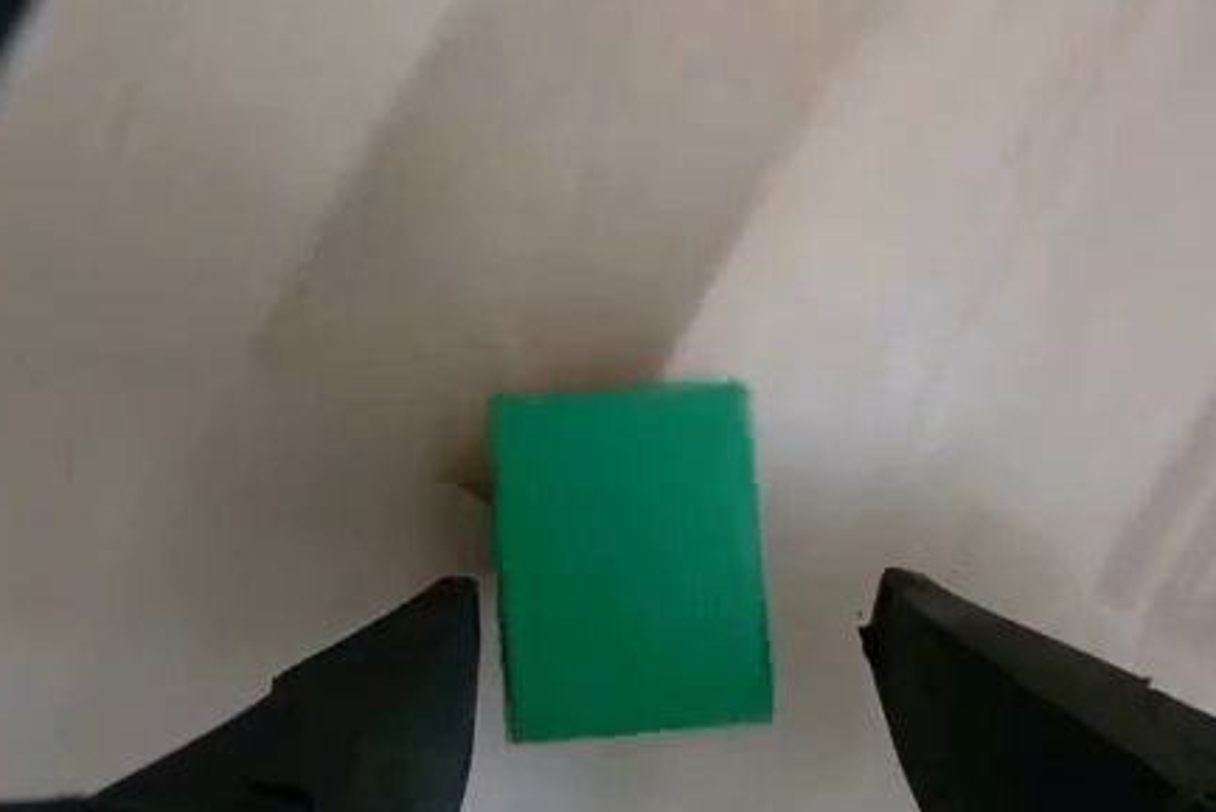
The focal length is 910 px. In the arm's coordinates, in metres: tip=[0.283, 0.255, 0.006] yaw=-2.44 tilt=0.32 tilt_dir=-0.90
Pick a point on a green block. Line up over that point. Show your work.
Green block: at (627, 524)
Spot straight below the gripper: (685, 608)
Offset right in the image ~ -0.008 m
Offset up in the image ~ 0.012 m
Image right, in the arm's axes = (cos(yaw), sin(yaw)) = (cos(-2.44), sin(-2.44)) = (-0.764, -0.645)
Image up, in the arm's axes = (-sin(yaw), cos(yaw)) = (0.645, -0.764)
Move = offset right * image right + offset up * image up = -0.008 * (-0.764, -0.645) + 0.012 * (0.645, -0.764) = (0.014, -0.004) m
Goal = tip + move = (0.283, 0.255) + (0.014, -0.004) = (0.297, 0.251) m
Distance to move = sqrt(0.014**2 + (-0.004)**2) = 0.015 m
Already lined up (within 0.02 m)? 0.015 < 0.02, so yes
